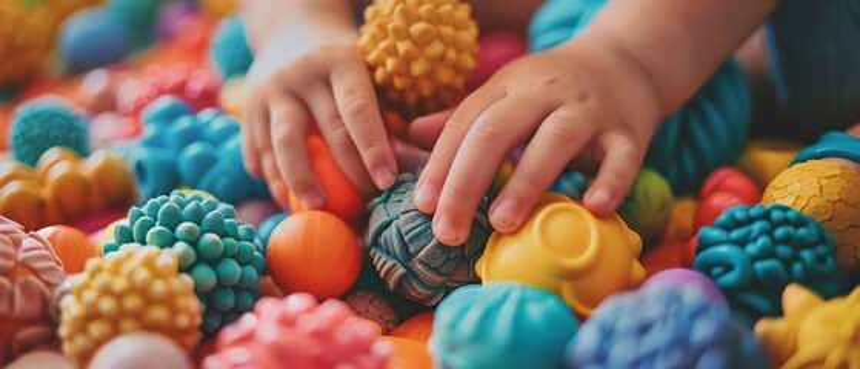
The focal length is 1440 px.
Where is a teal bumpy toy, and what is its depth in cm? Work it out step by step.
Position in the image: (202, 251)
Opposite edges: (146, 203), (257, 297)
Size in the image = √((257 − 146)² + (297 − 203)²) = 145 px
True size ≈ 5.1 cm
Distance from the camera = focal length × true size / size in the image = 1440 × 5.1 / 145 = 50.6 cm
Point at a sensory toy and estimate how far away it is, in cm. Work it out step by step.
Position in the image: (566, 254)
Opposite edges: (486, 249), (637, 259)
Size in the image = √((637 − 486)² + (259 − 249)²) = 151 px
True size ≈ 5.2 cm
Distance from the camera = focal length × true size / size in the image = 1440 × 5.2 / 151 = 49.6 cm
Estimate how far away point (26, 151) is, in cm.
64.7
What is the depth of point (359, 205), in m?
0.567
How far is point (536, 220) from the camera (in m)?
0.500
